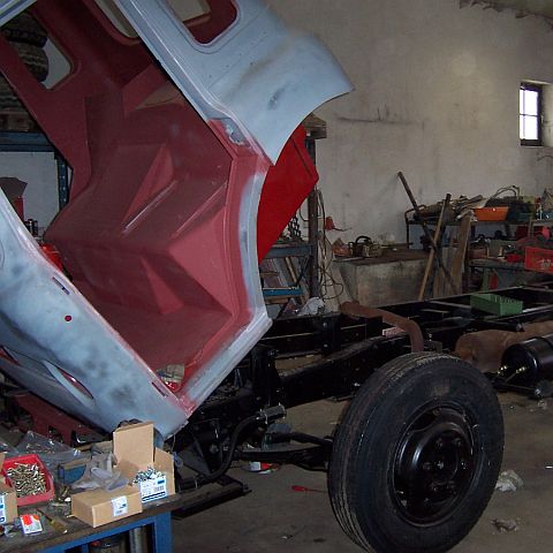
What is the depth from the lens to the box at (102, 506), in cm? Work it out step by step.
Edges: (70, 511), (141, 500)
Physical size across the line of sight ≈ 17.7 cm
Apparent size = √((141 - 70)² + (511 - 500)²) = 72 px
Focal length ≈ 740 px
Depth = focal length · physical size / apparent size = 740 · 17.7 / 72 = 181.9 cm
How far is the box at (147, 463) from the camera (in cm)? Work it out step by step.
Edges: (122, 424), (169, 496)
Physical size across the line of sight ≈ 22.7 cm
Apparent size = √((169 - 122)² + (496 - 424)²) = 86 px
Depth = focal length · physical size / apparent size = 740 · 22.7 / 86 = 195.3 cm
